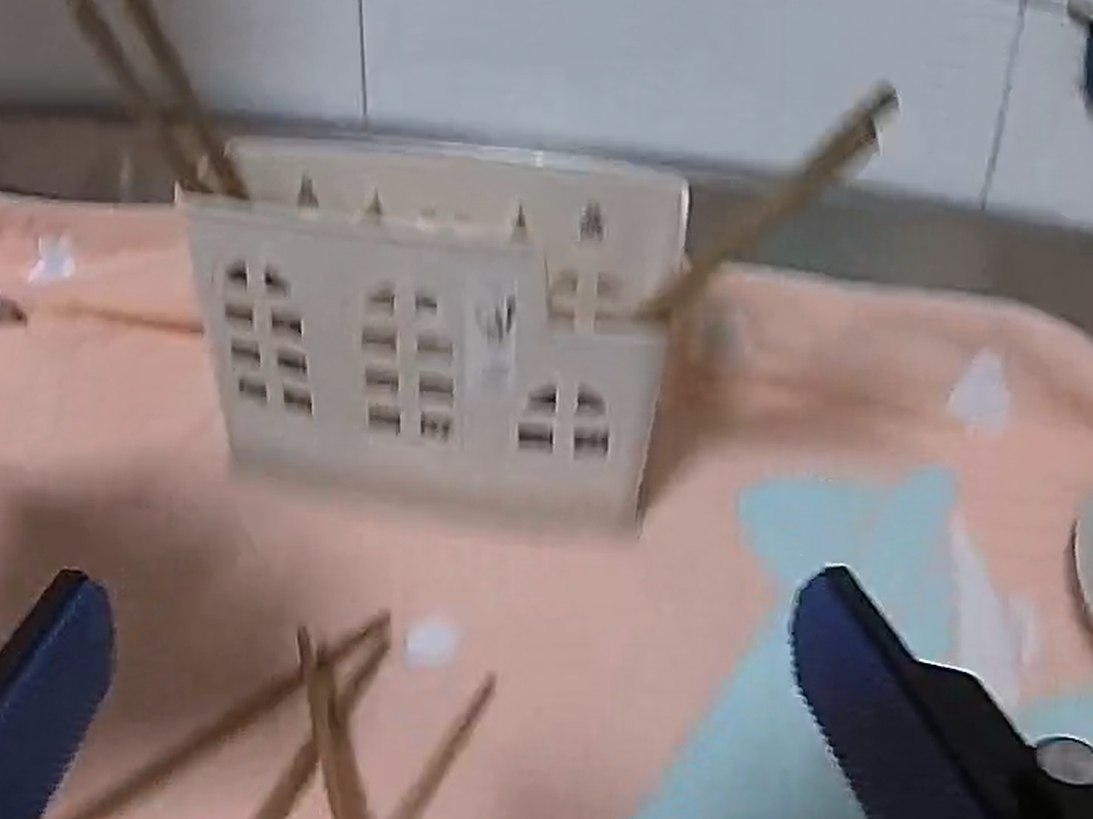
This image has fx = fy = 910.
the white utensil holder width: 185 millimeters
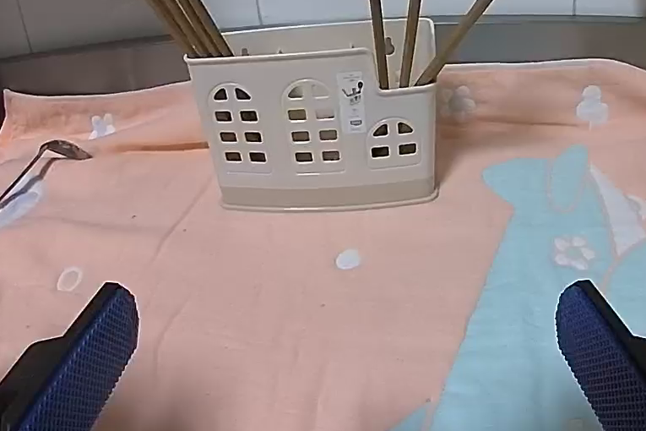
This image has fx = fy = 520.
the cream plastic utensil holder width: 188 millimeters
